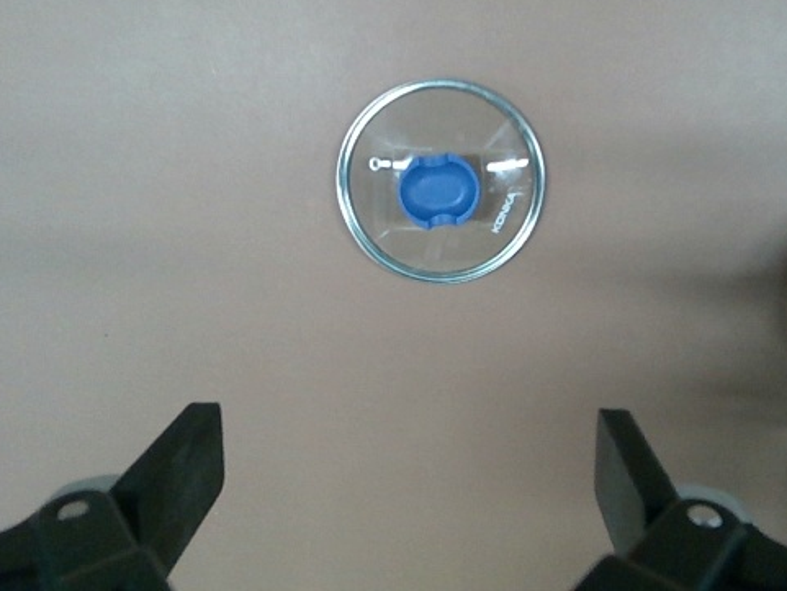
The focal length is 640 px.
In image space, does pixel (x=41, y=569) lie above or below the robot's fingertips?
below
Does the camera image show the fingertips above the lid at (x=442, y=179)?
no
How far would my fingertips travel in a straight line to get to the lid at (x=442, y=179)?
0.322m
